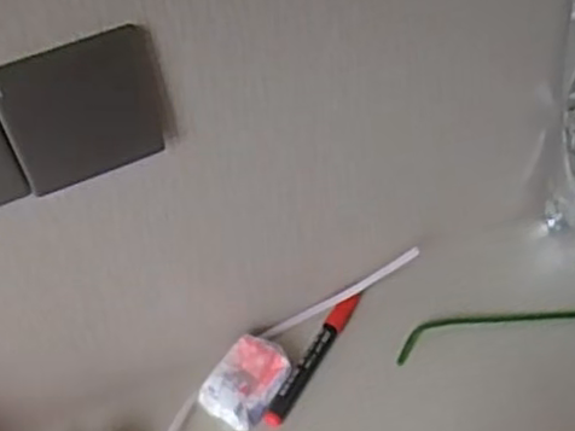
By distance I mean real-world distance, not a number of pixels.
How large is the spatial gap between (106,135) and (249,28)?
10.5 cm

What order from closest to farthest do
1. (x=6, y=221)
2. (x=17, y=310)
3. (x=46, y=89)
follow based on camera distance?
(x=46, y=89), (x=6, y=221), (x=17, y=310)

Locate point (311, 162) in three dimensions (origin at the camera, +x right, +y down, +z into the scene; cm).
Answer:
(1.7, -3.8, 57.9)

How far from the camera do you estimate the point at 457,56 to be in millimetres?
584

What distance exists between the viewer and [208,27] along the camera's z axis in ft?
1.492

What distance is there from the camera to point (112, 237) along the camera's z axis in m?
0.540

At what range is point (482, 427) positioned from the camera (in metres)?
0.634

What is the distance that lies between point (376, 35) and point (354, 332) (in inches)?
10.73

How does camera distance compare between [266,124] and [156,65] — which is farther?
[266,124]

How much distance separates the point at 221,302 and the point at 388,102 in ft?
0.682

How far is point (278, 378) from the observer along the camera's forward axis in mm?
651

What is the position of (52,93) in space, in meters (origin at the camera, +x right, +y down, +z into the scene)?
(-0.129, -0.067, 0.439)

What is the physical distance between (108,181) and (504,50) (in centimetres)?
31.1

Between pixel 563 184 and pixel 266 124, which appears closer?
pixel 266 124

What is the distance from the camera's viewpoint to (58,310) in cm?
57.4

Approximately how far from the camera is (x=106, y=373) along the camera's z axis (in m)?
0.637

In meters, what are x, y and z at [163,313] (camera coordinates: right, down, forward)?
(-0.098, 0.077, 0.620)

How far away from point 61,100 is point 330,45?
0.562 feet

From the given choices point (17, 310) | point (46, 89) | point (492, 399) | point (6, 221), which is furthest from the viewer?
point (492, 399)

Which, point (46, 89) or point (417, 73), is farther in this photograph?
point (417, 73)

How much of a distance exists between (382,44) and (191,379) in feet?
1.066

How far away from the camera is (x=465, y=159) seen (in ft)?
2.206

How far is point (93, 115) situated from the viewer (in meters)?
0.460
